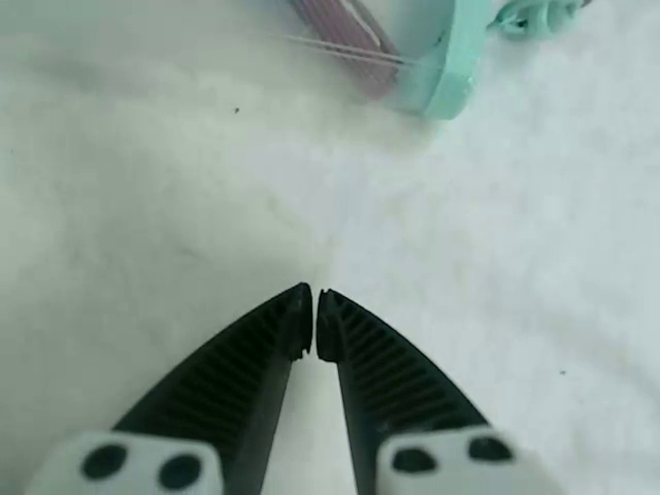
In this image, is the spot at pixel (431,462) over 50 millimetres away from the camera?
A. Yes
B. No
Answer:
A
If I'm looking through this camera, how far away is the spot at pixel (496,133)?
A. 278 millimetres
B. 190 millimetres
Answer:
B
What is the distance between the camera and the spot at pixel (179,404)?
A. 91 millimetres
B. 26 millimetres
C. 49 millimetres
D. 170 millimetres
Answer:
A
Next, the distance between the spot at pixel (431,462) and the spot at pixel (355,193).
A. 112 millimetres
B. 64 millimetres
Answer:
A
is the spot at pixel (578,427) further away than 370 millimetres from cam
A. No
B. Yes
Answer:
A
